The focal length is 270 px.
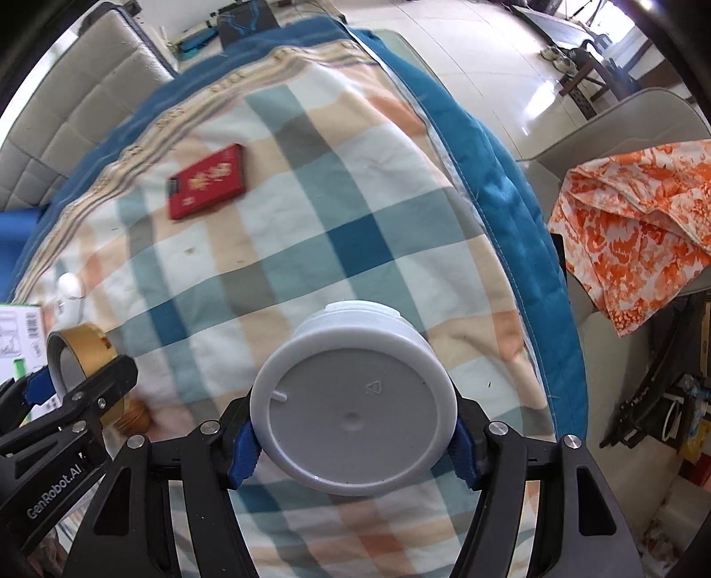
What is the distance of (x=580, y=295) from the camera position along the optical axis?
45.7 centimetres

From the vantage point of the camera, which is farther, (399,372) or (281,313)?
(281,313)

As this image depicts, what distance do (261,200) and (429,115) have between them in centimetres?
11.8

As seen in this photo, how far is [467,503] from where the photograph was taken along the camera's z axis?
0.491ft

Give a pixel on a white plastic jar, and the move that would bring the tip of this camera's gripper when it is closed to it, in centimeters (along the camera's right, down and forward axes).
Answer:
[355,400], offset (0.0, -0.5, -4.6)

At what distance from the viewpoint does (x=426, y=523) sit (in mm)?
151

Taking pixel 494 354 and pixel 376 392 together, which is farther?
pixel 494 354

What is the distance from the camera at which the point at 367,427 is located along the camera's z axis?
8.4 cm

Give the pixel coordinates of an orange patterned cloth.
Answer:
(635, 222)

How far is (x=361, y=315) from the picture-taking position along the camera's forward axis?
9.0 cm

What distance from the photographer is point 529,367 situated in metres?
0.14

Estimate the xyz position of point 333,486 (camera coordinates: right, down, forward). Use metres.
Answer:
(-0.007, 0.069, 0.086)

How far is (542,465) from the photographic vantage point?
59 millimetres

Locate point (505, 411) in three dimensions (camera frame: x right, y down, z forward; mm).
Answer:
(100, 72, 149)

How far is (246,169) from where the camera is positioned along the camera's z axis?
0.495 ft

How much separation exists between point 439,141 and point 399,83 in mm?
53

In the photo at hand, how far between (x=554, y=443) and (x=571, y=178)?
0.64 metres

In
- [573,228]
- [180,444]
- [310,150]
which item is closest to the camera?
[180,444]

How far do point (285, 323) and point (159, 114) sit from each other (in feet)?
0.69
